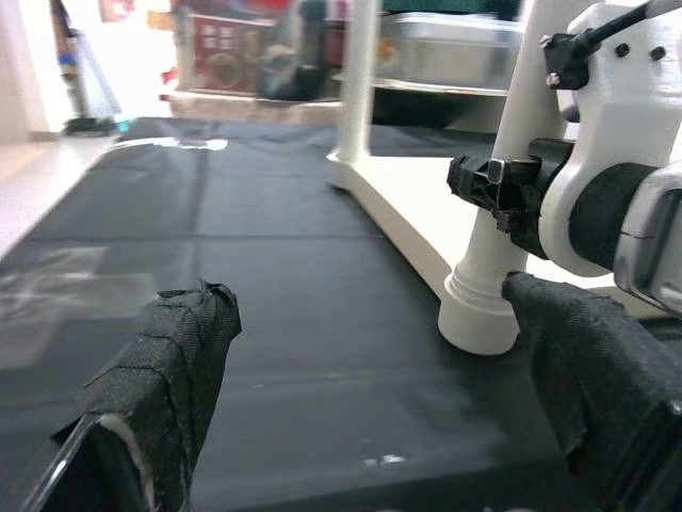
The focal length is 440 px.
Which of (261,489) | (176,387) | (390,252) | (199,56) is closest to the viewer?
(176,387)

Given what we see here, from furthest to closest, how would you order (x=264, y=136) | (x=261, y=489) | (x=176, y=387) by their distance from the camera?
(x=264, y=136) > (x=261, y=489) > (x=176, y=387)

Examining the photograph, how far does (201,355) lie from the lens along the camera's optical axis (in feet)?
0.257

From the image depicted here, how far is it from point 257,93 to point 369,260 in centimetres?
96.3

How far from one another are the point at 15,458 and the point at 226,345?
15.7 cm

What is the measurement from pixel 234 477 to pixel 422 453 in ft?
0.281

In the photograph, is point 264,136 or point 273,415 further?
point 264,136

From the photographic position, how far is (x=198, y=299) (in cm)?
8.6

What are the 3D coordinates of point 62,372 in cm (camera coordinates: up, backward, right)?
(-6.0, -22.5, -14.8)

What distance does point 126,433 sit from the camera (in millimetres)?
58

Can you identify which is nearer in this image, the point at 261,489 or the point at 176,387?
the point at 176,387

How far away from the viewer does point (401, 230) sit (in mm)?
389

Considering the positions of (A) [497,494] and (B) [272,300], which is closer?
(A) [497,494]

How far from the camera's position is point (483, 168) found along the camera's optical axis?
0.732 ft

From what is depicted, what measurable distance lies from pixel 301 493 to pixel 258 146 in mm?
585

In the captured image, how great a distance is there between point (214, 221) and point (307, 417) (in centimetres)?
25.4

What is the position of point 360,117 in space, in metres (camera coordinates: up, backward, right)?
(0.161, -0.503, 0.016)

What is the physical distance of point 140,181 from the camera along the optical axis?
493 millimetres

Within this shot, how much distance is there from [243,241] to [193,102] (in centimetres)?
90.4

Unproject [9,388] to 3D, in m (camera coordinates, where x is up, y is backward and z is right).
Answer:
(-0.065, -0.213, -0.166)

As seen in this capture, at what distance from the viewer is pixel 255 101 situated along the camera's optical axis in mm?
1189

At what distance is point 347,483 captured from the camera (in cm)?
18.8

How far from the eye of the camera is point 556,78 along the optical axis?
17.4 cm
